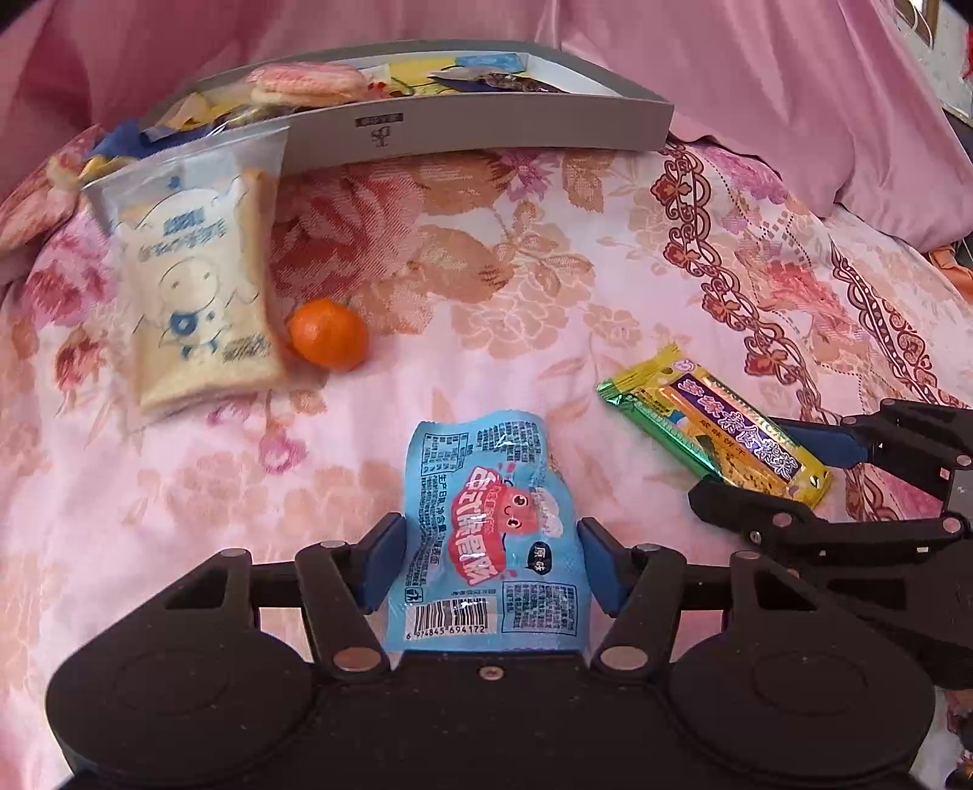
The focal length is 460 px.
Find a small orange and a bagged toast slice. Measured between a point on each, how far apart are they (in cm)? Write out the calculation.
Small orange: at (328, 333), depth: about 18.1 cm
Bagged toast slice: at (194, 285), depth: about 16.2 cm
Gap in the image plane: about 6.5 cm
Depth gap = 18.1 - 16.2 = 1.9 cm
Total distance = sqrt(gap in the image plane^2 + depth gap^2) = sqrt(6.5^2 + 1.9^2) = 6.8 cm
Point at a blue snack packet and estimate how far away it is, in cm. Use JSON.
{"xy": [486, 517], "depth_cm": 13.5}
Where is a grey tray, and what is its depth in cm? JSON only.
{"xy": [486, 121], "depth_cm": 19.8}
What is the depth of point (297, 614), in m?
0.127
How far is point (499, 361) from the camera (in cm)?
20.7
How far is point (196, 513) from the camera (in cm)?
14.6
